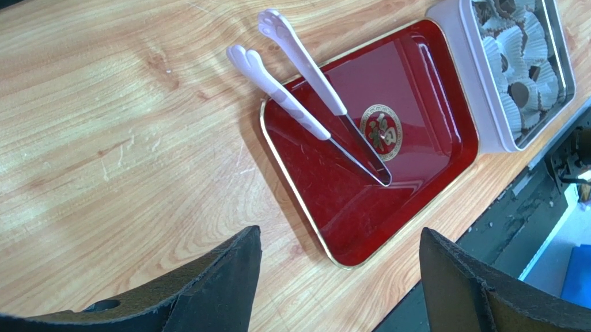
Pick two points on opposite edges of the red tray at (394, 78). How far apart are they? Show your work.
Actual size ≈ 17.0 cm
Edge pixels: (338, 57), (420, 209)
Size in the image = sqrt((420 - 338)^2 + (209 - 57)^2) = 173 px
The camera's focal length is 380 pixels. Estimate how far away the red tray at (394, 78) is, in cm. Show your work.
Distance = focal length * actual size / size in the image = 380 * 17.0 / 173 = 37.3 cm
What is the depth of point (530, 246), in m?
0.526
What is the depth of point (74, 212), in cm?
22.4
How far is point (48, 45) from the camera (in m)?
0.216
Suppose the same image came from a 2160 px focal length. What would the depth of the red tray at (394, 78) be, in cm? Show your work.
Distance = focal length * actual size / size in the image = 2160 * 17.0 / 173 = 212.3 cm
